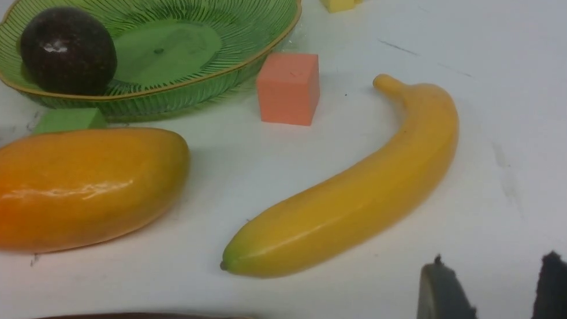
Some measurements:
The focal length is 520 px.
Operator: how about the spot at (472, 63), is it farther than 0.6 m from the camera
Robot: Nope
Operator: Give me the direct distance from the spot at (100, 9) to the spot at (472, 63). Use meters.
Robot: 0.322 m
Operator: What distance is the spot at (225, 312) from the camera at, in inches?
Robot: 9.9 in
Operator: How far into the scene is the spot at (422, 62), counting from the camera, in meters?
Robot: 0.402 m
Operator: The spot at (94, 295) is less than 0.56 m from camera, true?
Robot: Yep
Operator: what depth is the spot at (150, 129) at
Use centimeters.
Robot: 29.6 cm
